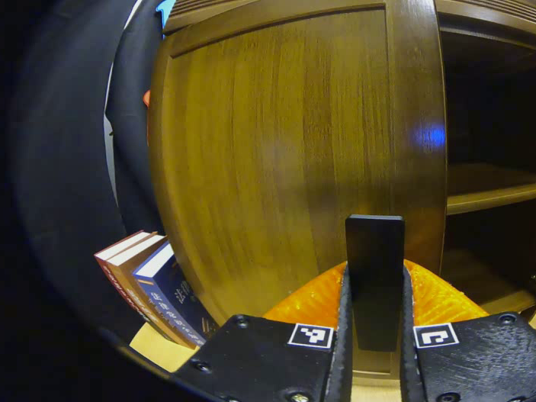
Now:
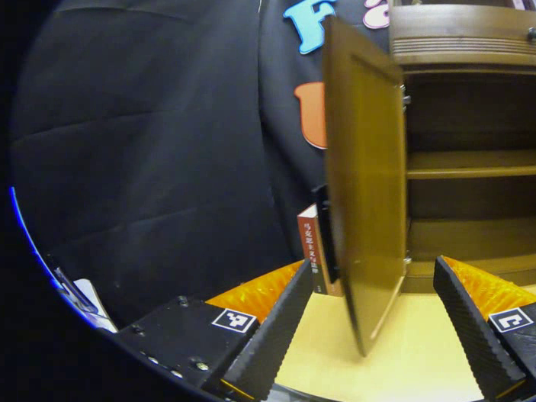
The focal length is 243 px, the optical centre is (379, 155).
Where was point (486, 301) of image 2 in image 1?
on the gripper
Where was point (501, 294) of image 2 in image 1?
on the gripper
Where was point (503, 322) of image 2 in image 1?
on the gripper
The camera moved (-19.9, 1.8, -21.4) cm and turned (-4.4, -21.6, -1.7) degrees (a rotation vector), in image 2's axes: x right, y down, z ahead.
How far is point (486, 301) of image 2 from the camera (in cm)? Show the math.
Match in image 1: it moves with the camera, so can't triangulate
Depth ≈ 8.3 cm
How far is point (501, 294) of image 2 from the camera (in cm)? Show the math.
Match in image 1: it moves with the camera, so can't triangulate
Depth ≈ 8.5 cm
